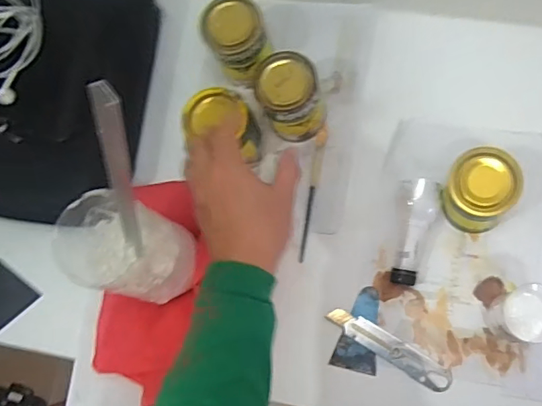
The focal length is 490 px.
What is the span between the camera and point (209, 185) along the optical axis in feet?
1.452

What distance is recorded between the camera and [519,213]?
1.776 ft

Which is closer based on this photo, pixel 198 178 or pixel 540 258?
pixel 198 178

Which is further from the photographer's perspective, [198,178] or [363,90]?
[363,90]

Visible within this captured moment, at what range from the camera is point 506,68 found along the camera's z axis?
592 millimetres

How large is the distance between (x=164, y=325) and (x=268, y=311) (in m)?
0.203

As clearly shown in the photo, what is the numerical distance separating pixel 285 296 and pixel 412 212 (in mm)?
175

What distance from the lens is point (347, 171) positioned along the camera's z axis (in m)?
0.604

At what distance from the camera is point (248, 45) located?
613mm

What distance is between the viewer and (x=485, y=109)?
591mm

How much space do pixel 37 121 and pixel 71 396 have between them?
323 mm

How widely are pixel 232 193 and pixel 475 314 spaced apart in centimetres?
30.7

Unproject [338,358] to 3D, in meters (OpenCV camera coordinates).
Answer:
(0.077, 0.179, 0.542)

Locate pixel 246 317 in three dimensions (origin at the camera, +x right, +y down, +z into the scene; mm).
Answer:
(-19, 91, 387)

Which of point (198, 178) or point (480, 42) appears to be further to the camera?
point (480, 42)

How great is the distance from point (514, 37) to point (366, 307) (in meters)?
0.368

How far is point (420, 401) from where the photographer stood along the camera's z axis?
50.6 cm

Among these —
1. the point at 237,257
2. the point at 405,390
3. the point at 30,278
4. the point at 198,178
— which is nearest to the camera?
the point at 237,257

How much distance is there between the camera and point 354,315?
1.805 ft

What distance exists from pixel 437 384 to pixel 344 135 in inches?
12.39

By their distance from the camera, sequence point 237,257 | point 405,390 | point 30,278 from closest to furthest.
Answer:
point 237,257 < point 405,390 < point 30,278

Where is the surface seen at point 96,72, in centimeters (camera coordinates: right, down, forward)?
(-19.7, -14.4, 64.3)

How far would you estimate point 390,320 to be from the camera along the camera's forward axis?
0.541 metres
